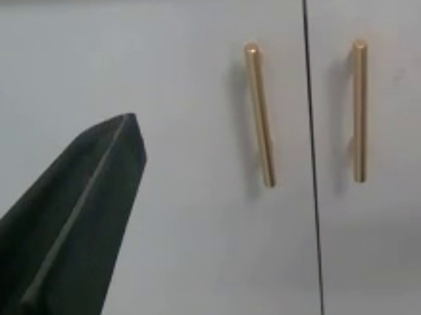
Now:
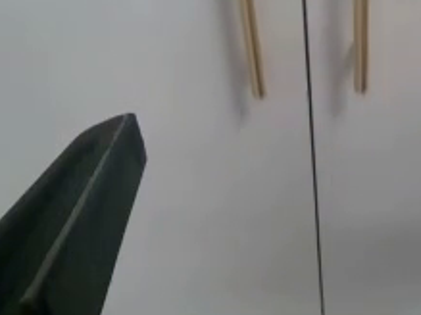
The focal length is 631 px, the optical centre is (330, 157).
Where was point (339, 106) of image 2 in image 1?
[341, 188]
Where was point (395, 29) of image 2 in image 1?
[390, 128]
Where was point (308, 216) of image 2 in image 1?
[312, 275]
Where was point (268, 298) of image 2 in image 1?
out of view
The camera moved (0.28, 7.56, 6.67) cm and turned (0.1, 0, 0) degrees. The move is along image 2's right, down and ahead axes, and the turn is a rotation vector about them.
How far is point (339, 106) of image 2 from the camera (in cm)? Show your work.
Same point in image 1: (341, 188)
Lens distortion: small
Corrected for the turn = (341, 188) rotated by (-0.1, 0, 0) degrees = (341, 189)
Shift in y = 189 - 106 = 83 px
Pixels from centre = 189 - 157 = 32 px
Depth = (focal length * move down - pixels from centre * move ahead) / shift = (631 * 7.56 - 32 * 6.67) / 83 = (4770.36 - 213.44) / 83 = 4556.92 / 83 = 54.9 cm
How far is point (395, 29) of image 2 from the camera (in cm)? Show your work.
Same point in image 1: (390, 128)
Lens distortion: small
Corrected for the turn = (390, 128) rotated by (-0.1, 0, 0) degrees = (390, 129)
Shift in y = 129 - 29 = 100 px
Pixels from centre = 129 - 157 = -28 px
Depth = (focal length * move down - pixels from centre * move ahead) / shift = (631 * 7.56 - (-28) * 6.67) / 100 = (4770.36 - (-186.76)) / 100 = 4957.12 / 100 = 49.6 cm
